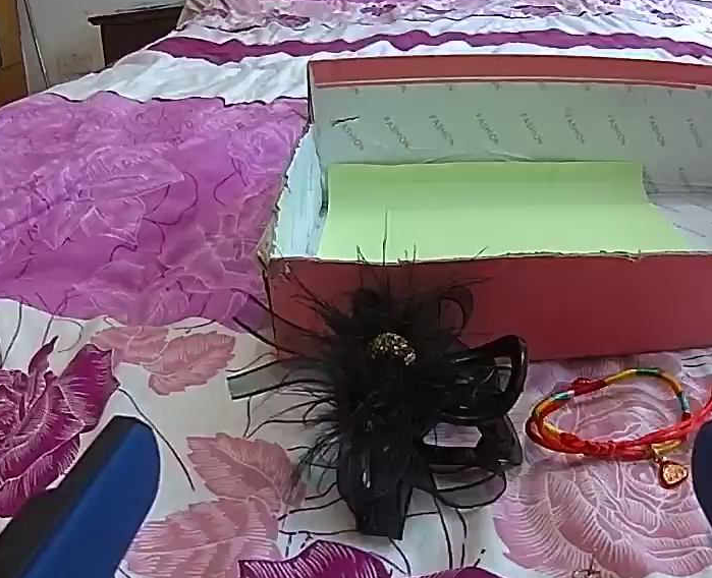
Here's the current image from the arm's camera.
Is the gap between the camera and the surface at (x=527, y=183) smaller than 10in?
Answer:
no
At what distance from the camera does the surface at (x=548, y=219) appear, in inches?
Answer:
13.0in
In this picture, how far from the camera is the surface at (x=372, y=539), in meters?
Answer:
0.162m
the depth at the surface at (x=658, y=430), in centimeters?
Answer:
18.8cm
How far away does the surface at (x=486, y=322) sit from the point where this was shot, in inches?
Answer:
8.6in
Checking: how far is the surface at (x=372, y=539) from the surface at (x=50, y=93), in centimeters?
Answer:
71.1cm
